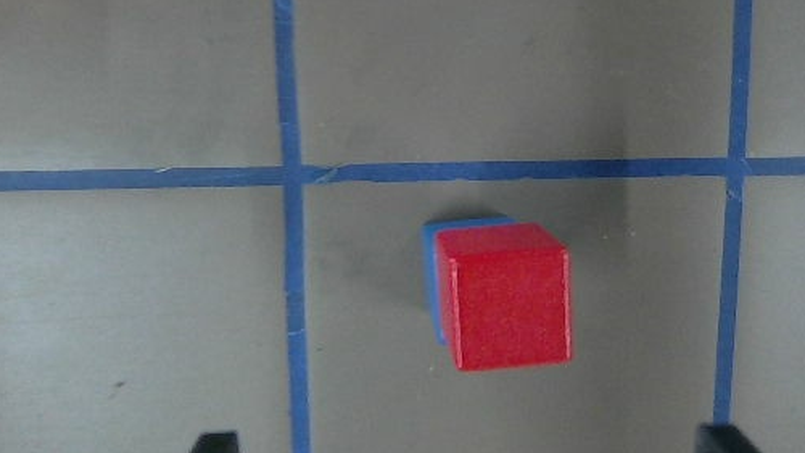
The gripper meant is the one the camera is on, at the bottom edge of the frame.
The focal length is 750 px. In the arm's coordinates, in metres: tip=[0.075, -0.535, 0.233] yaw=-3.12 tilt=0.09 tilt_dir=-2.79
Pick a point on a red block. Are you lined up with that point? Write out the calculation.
Red block: at (504, 295)
Where the gripper would land: (394, 248)
Offset right in the picture ≈ 0.038 m
Offset up in the picture ≈ -0.003 m
Picture right, in the arm's axes = (cos(yaw), sin(yaw)) = (cos(-3.12), sin(-3.12)) = (-1.000, -0.022)
Picture up, in the arm's axes = (-sin(yaw), cos(yaw)) = (0.022, -1.000)
Move = offset right * picture right + offset up * picture up = 0.038 * (-1.000, -0.022) + (-0.003) * (0.022, -1.000) = (-0.038, 0.002) m
Goal = tip + move = (0.075, -0.535) + (-0.038, 0.002) = (0.037, -0.533) m
Distance to move = sqrt((-0.038)^2 + 0.002^2) = 0.038 m
Lined up (within 0.02 m)? 0.038 >= 0.02, so no
